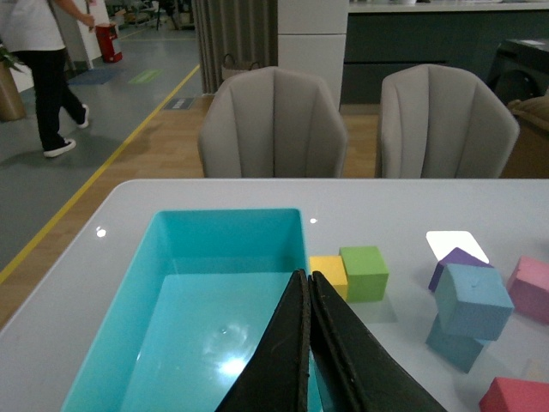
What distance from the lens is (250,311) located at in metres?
0.52

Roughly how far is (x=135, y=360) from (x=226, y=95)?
2.294ft

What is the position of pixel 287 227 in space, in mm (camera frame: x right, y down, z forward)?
(23, 28, 572)

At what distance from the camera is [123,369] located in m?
0.41

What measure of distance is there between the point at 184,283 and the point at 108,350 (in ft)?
0.64

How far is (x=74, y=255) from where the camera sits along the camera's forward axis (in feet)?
2.10

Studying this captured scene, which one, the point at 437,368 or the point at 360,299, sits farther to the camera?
the point at 360,299

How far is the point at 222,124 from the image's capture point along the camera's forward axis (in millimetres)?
927

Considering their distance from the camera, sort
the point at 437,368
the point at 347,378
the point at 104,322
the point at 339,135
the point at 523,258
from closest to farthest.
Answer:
the point at 347,378 < the point at 104,322 < the point at 437,368 < the point at 523,258 < the point at 339,135

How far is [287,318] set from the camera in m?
0.08

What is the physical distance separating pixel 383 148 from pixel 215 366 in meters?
0.71

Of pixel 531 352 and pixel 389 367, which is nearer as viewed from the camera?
pixel 389 367

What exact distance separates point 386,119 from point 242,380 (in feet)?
3.15

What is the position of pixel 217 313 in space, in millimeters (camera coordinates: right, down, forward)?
(-86, 155, 516)

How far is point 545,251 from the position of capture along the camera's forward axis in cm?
62.7

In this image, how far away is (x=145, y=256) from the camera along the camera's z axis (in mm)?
500

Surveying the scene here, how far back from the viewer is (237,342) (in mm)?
476

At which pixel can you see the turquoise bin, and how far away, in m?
[154, 283], 0.531 m
